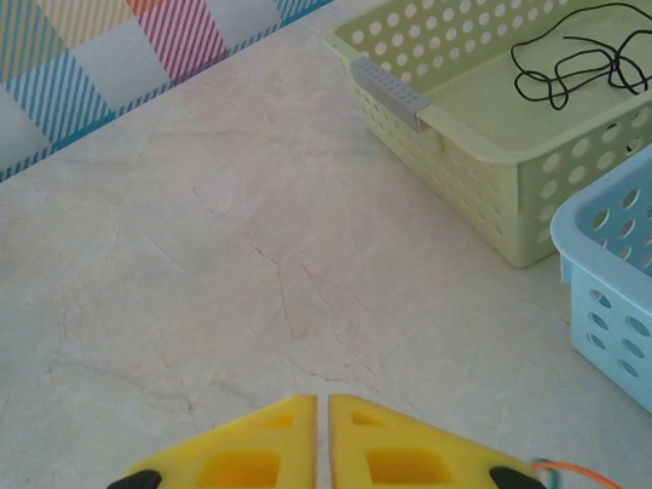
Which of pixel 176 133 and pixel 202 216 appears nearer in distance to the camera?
pixel 202 216

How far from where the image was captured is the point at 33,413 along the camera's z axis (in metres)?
0.285

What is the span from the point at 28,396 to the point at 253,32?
1.730 feet

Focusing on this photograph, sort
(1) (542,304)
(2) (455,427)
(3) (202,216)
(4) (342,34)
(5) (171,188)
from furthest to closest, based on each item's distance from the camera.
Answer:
1. (5) (171,188)
2. (3) (202,216)
3. (4) (342,34)
4. (1) (542,304)
5. (2) (455,427)

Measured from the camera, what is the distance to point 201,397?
0.258 m

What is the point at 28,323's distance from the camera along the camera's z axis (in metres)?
0.345

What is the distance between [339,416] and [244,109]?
0.435 metres

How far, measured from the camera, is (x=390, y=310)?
0.856 feet

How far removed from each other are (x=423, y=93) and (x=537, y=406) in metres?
0.266

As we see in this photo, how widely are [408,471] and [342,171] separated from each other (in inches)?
11.70

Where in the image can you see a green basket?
[467,130]

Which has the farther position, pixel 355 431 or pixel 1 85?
pixel 1 85

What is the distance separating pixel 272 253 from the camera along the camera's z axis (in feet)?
1.046

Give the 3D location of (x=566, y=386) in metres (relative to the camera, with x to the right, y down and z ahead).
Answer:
(0.104, 0.062, 0.207)

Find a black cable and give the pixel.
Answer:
(593, 59)

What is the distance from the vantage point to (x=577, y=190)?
8.73 inches

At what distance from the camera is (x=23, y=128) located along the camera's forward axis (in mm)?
572

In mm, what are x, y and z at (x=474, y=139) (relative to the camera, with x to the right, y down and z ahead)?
(64, -45, 206)

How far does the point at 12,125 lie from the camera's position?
56.5cm
